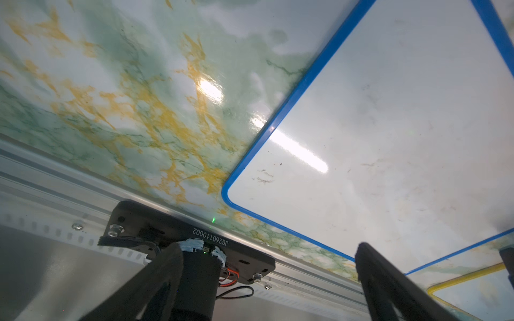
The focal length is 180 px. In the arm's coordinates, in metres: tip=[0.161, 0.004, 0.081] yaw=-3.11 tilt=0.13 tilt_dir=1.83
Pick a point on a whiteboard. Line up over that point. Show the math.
Whiteboard: pixel (379, 161)
Going straight down, the gripper lands at: (260, 163)
Gap right in the image ≈ 0.103 m
Gap up in the image ≈ 0.002 m
Image right, in the arm's axes = (cos(yaw), sin(yaw)) = (cos(-3.11), sin(-3.11)) = (-1.000, -0.032)
Image up, in the arm's axes = (-sin(yaw), cos(yaw)) = (0.032, -1.000)
Move = gap right × image right + gap up × image up = 0.103 × (-1.000, -0.032) + 0.002 × (0.032, -1.000) = (-0.103, -0.005) m
Goal = tip + move = (0.161, 0.004) + (-0.103, -0.005) = (0.058, -0.001) m
Length of the move = √((-0.103)² + (-0.005)²) = 0.103 m
Lined up before moving (within 0.02 m)? 0.103 ≥ 0.02, so no
